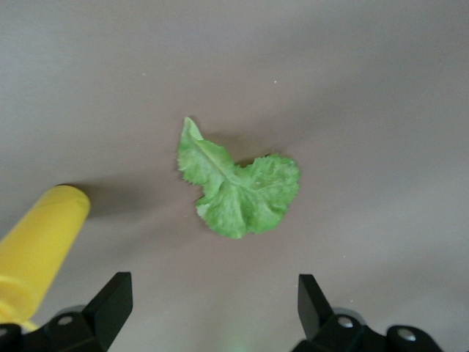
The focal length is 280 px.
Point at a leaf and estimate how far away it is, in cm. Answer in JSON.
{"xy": [246, 199], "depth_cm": 33.6}
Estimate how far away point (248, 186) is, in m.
0.33
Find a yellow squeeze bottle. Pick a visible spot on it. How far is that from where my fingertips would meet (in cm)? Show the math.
Where the fingertips would meet: pixel (217, 280), depth ~ 16.4 cm
Yellow squeeze bottle: pixel (34, 248), depth ~ 21.3 cm
Ahead = object depth - fingertip depth = 21.3 - 16.4 = 4.9 cm
Right of the fingertips ~ -14.2 cm
Down from the fingertips ~ -0.5 cm
Total distance = sqrt(ahead**2 + right**2 + down**2) = sqrt(4.9**2 + (-14.2)**2 + (-0.5)**2) = 15.0 cm
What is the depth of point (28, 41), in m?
0.24
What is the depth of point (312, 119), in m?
0.32
